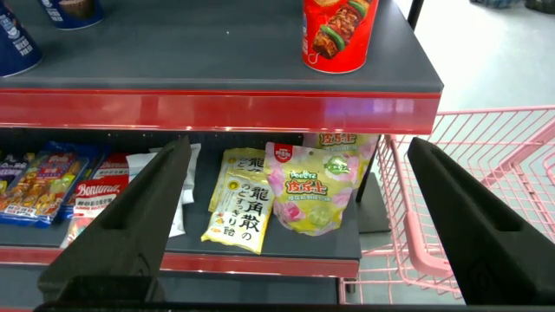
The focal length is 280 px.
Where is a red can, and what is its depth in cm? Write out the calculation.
Pixel: (338, 20)
Opposite edges: (303, 36), (369, 36)
Apparent size = 369 − 303 = 66 px
True size ≈ 6.1 cm
Distance from the camera = focal length × true size ÷ apparent size = 280 × 6.1 ÷ 66 = 25.9 cm
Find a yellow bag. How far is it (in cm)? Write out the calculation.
Pixel: (238, 225)
Opposite edges: (231, 245), (250, 172)
Apparent size = √((250 − 231)² + (245 − 172)²) = 75 px
True size ≈ 18.0 cm
Distance from the camera = focal length × true size ÷ apparent size = 280 × 18.0 ÷ 75 = 67.2 cm
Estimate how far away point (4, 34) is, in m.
0.276
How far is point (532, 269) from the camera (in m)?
0.067
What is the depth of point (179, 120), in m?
0.276
